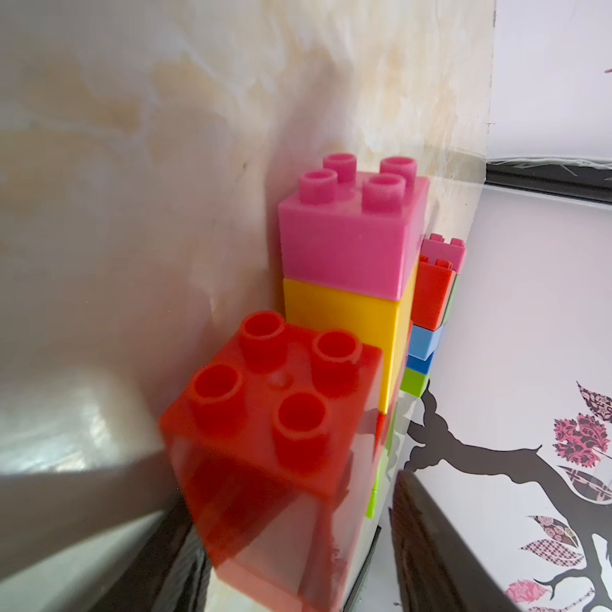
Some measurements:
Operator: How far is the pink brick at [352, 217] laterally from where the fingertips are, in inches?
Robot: Right 0.5in
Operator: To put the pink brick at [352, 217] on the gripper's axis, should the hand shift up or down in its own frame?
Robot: Up
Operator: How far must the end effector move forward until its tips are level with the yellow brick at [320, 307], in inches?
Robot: 0.9in
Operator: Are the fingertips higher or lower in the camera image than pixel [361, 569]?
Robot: Higher
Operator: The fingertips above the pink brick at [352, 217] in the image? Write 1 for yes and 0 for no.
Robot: 0
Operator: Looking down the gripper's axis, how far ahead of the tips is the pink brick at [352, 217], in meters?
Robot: 0.018m
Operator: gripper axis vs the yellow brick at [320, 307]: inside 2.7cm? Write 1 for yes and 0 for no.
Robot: 0
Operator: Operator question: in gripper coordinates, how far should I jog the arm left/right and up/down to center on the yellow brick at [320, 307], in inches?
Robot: Right 0.2in, up 1.6in
